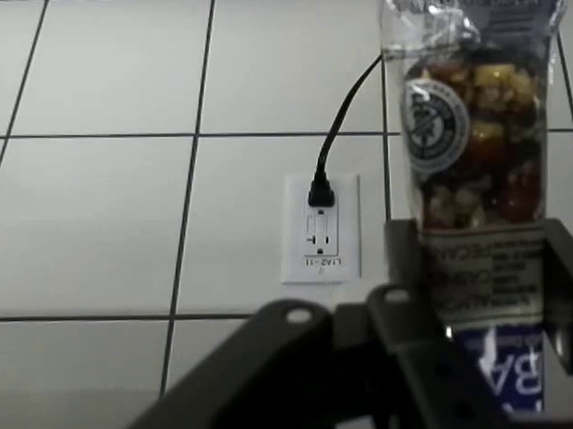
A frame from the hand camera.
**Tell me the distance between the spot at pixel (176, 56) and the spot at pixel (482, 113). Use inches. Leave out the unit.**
26.9

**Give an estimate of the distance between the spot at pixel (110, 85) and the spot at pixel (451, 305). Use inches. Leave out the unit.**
26.9

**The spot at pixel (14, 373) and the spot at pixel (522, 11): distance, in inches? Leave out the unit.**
23.6

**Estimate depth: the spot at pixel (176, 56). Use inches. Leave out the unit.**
30.8

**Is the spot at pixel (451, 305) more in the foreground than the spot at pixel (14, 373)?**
yes

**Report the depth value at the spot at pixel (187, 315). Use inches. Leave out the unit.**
25.1

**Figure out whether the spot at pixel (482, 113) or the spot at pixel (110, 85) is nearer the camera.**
spot at pixel (482, 113)

